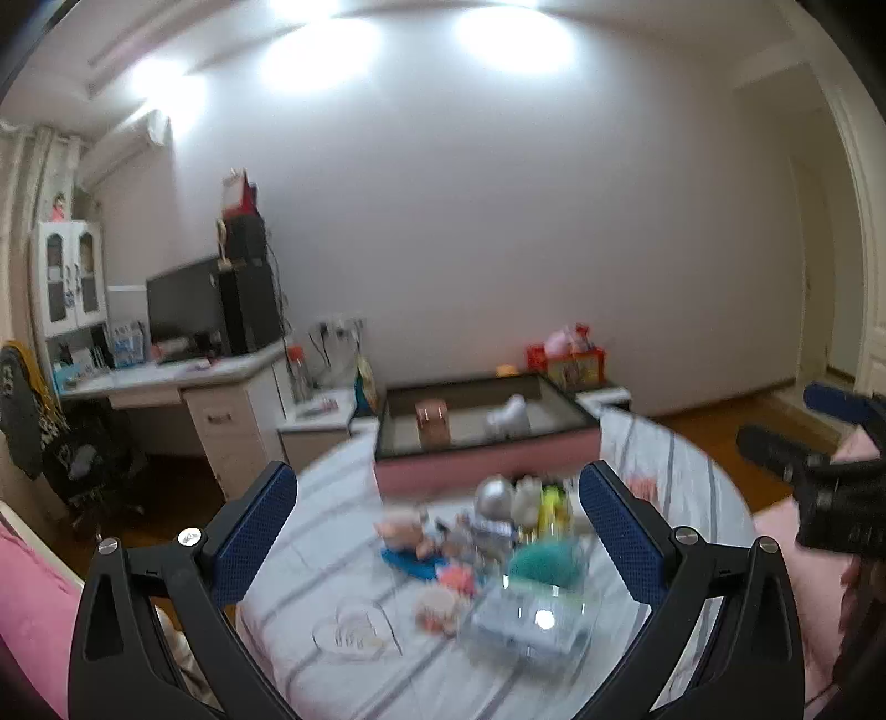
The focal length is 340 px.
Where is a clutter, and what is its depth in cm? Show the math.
Location: (505, 423)
Edge pixels: (485, 421), (527, 414)
Size in the image = sqrt((527 - 485)^2 + (421 - 414)^2) = 43 px
Actual size: about 6.2 cm
Distance from the camera = focal length * actual size / size in the image = 340 * 6.2 / 43 = 49.0 cm
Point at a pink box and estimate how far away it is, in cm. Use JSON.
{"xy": [564, 441], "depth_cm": 38.6}
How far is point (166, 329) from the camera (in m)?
1.347
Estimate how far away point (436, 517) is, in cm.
34.2
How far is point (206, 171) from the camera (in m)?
1.306
